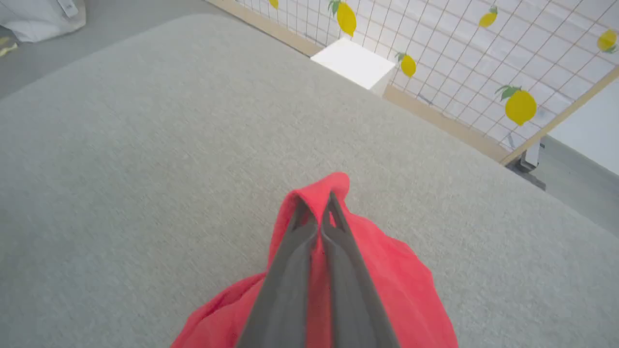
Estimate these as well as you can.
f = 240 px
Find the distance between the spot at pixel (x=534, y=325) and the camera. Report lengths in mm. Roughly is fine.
196
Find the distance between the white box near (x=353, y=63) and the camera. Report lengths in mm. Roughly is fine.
781
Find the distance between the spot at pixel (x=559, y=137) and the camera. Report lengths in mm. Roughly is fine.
757
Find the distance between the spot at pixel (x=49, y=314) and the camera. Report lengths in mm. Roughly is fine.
180
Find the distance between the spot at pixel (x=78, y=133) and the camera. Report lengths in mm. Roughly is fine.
268
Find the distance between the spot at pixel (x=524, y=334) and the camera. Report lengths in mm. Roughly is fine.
191
